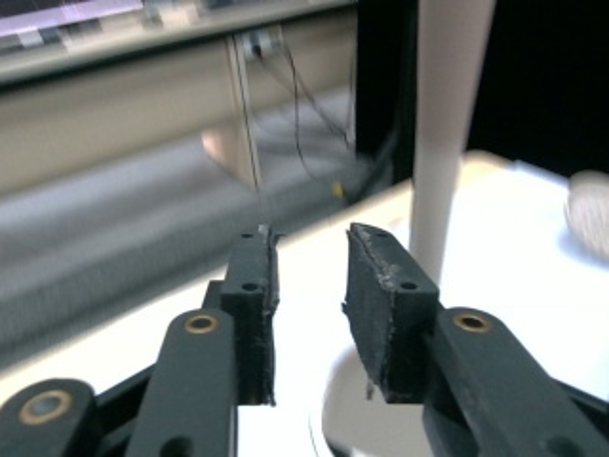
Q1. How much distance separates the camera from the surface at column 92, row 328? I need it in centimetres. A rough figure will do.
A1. ~130 centimetres

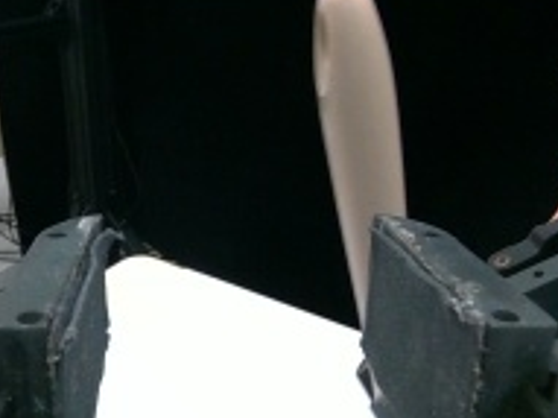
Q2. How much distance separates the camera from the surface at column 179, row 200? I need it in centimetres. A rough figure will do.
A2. ~152 centimetres

